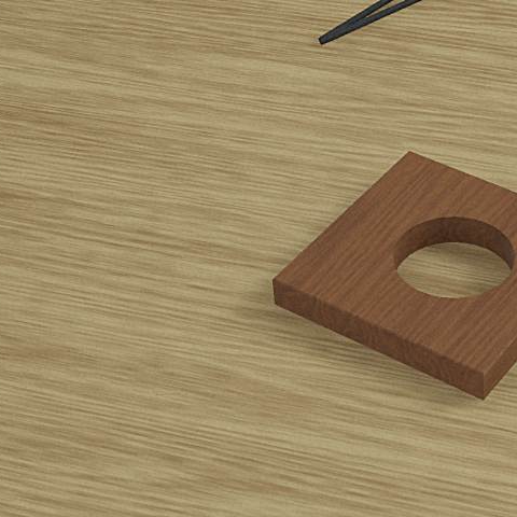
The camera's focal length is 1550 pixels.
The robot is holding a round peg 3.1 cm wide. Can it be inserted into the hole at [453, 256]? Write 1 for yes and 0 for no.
1
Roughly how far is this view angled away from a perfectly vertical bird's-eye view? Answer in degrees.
49°
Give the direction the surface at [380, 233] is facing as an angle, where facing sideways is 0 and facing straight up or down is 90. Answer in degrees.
90°
